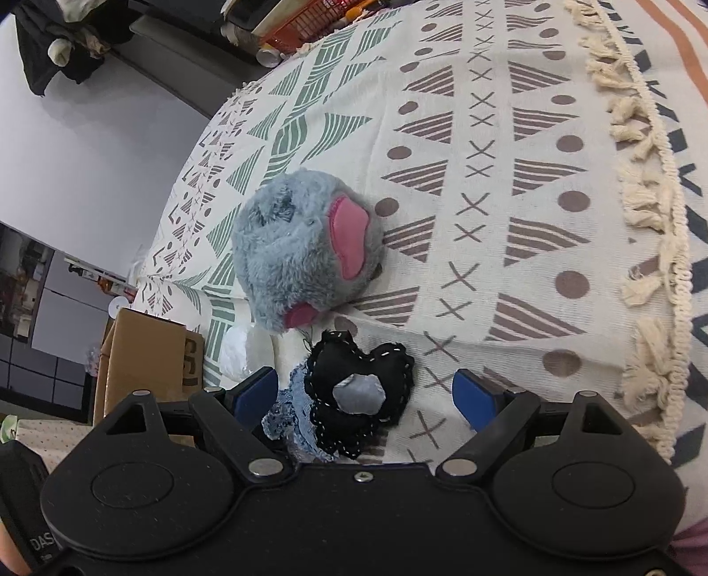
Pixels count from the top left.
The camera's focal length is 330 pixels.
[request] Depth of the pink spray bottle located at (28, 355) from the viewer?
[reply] no pink spray bottle visible
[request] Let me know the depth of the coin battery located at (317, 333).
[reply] no coin battery in view
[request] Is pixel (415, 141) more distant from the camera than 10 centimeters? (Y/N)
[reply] Y
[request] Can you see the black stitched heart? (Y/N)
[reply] Y
